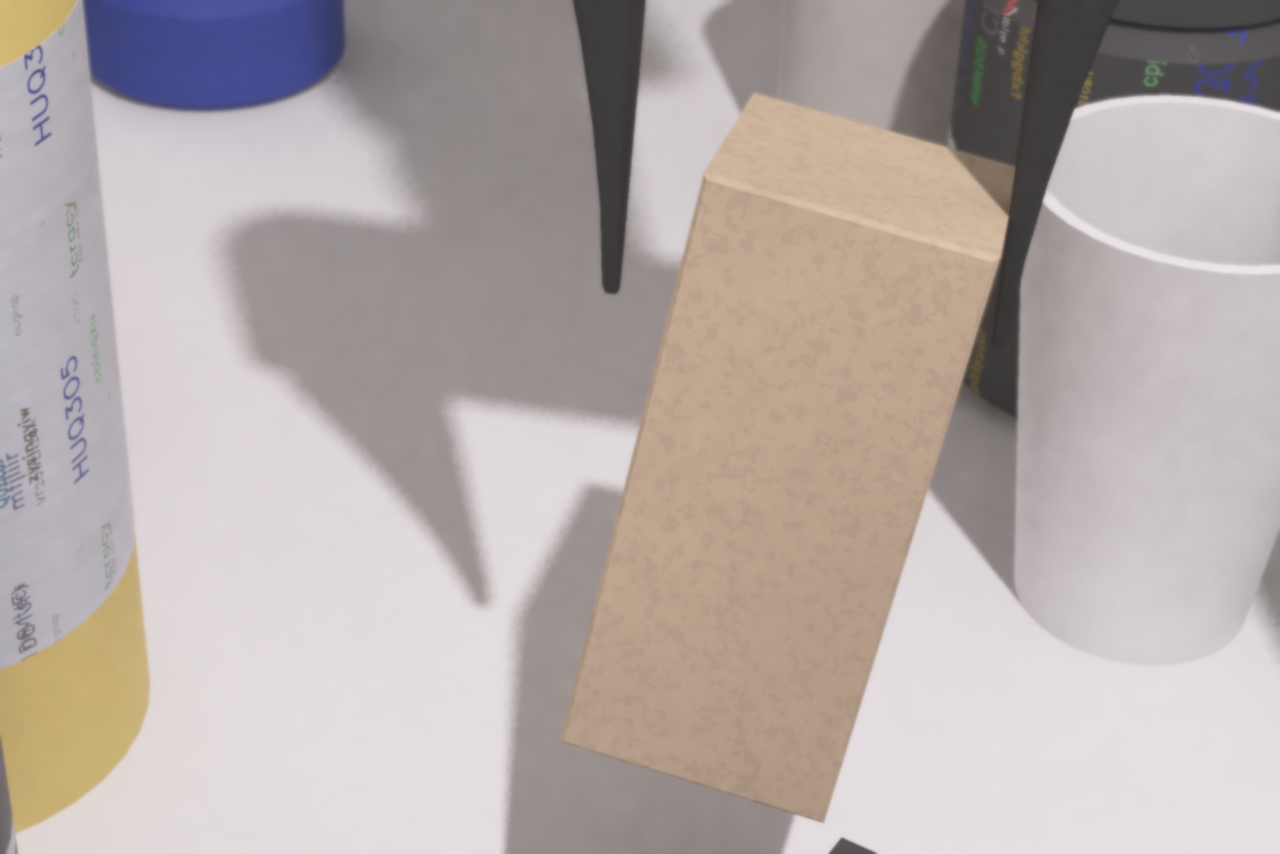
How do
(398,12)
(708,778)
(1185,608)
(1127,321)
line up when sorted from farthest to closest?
1. (398,12)
2. (1185,608)
3. (1127,321)
4. (708,778)

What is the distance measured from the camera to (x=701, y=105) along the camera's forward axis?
724 millimetres

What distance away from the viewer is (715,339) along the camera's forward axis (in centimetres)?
37.9

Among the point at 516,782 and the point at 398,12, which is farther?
the point at 398,12

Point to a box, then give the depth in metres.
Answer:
(786, 451), 0.384 metres

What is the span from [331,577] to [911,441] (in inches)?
7.45

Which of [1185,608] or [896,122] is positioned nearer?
[1185,608]

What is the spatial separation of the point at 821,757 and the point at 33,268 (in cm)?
15.5

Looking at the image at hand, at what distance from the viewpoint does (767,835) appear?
469 millimetres

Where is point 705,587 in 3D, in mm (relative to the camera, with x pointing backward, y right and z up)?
(-395, 11, -26)

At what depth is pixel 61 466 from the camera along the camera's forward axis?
431mm

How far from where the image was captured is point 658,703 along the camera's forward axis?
1.329 ft

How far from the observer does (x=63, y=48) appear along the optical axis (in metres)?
0.400

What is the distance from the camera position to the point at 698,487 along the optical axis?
15.32 inches

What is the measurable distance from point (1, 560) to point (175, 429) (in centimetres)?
14.8

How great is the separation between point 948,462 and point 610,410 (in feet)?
0.270

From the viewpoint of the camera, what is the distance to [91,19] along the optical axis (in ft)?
2.309

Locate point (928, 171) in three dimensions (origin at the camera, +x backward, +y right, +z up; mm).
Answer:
(-398, 47, 42)
